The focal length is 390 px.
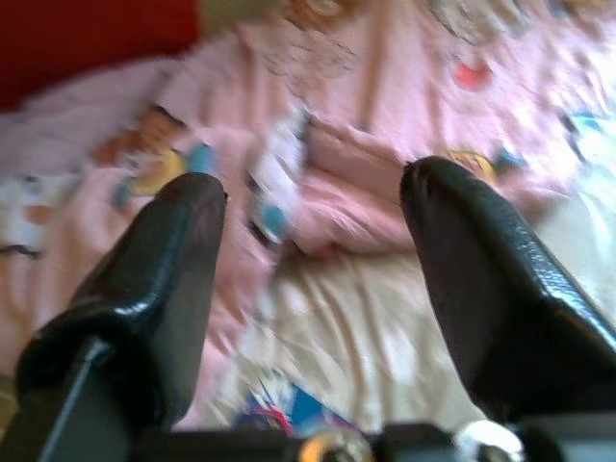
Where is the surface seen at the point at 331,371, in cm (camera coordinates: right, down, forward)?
(2.6, 13.7, 36.7)

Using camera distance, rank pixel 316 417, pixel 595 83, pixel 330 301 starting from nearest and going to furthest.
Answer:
pixel 316 417 < pixel 330 301 < pixel 595 83

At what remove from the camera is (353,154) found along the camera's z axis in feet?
1.42

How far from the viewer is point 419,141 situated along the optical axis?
0.52m

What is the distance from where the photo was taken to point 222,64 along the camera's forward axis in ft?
2.07

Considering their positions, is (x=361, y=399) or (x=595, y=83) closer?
(x=361, y=399)

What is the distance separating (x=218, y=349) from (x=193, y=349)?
1.015 ft

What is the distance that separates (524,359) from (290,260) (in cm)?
36.8

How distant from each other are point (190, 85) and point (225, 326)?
391 mm

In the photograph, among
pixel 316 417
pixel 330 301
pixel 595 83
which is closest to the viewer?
pixel 316 417

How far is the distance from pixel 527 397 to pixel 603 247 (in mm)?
483

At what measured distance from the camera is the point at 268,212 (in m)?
0.38

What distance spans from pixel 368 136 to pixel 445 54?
320mm

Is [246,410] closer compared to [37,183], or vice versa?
[246,410]

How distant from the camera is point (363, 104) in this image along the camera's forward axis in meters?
0.56

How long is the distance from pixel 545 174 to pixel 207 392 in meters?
0.45

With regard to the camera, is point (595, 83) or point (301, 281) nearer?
point (301, 281)

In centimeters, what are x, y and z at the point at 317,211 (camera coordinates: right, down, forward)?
(1.3, -1.8, 40.7)

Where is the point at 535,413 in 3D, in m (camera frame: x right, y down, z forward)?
(0.042, 0.034, 0.070)

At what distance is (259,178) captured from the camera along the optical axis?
38.4 cm

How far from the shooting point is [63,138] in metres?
0.48

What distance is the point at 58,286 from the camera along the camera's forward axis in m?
0.35

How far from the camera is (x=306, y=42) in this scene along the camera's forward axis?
2.186 ft
